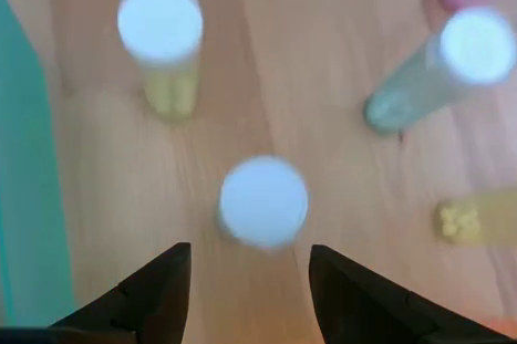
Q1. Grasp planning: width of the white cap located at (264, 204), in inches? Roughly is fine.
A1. It's about 1in across.

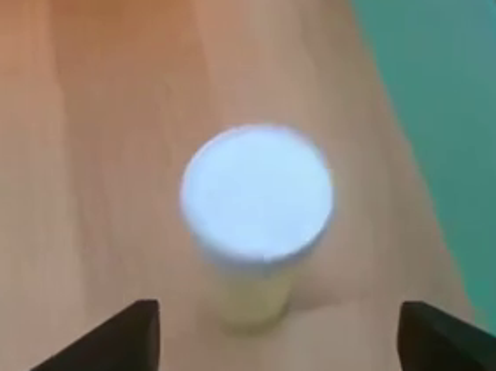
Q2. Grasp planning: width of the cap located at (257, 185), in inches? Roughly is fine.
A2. It's about 1in across.

